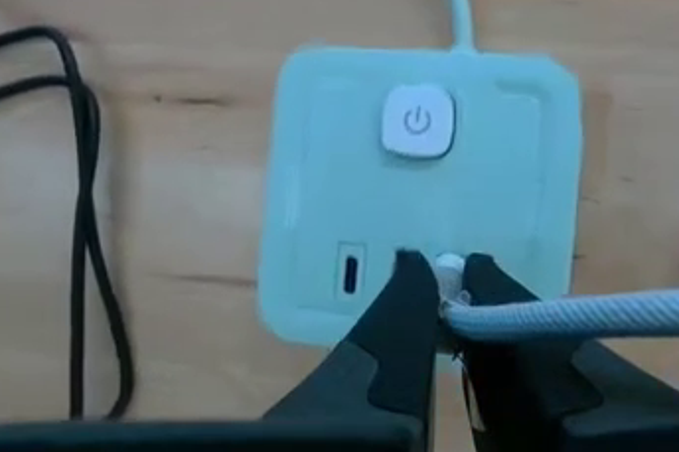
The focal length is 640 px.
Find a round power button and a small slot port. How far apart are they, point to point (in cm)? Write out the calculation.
Round power button: pixel (419, 123), depth ≈ 13.4 cm
Small slot port: pixel (348, 273), depth ≈ 13.8 cm
Gap across the image ≈ 3.5 cm
Depth gap = 13.8 - 13.4 = 0.4 cm
Straight-line distance = √(gap across the image² + depth gap²) = √(3.5² + 0.4²) = 3.5 cm
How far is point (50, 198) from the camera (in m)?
0.250
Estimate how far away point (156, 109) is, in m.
0.242
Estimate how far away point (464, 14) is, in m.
0.217
